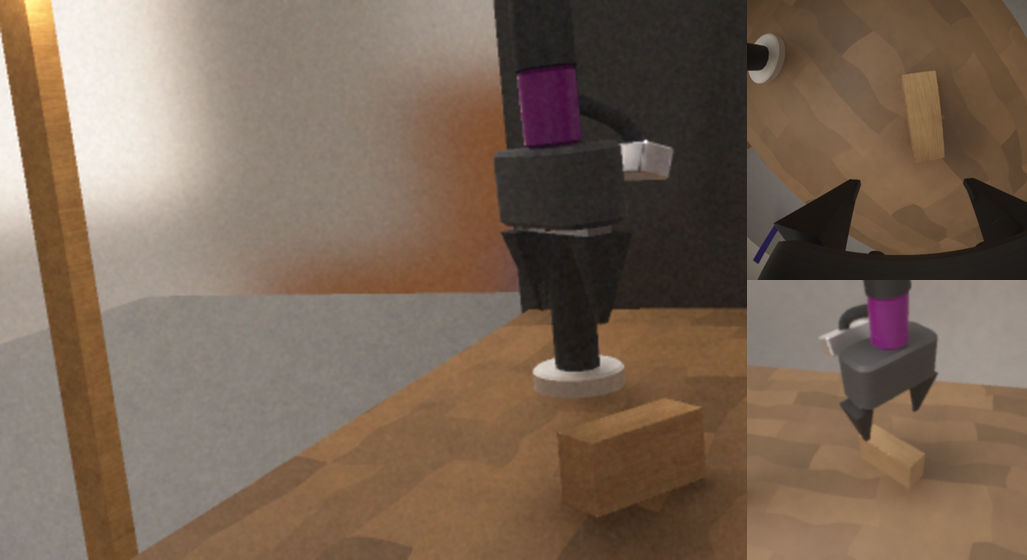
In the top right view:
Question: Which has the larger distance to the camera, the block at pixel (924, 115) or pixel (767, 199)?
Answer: pixel (767, 199)

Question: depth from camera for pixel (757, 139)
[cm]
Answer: approx. 25.1 cm

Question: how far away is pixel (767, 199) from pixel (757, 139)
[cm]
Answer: approx. 185.2 cm

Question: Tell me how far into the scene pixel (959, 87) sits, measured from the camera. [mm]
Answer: approx. 204 mm

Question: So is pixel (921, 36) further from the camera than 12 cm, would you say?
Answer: yes

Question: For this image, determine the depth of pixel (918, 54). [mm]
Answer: approx. 192 mm

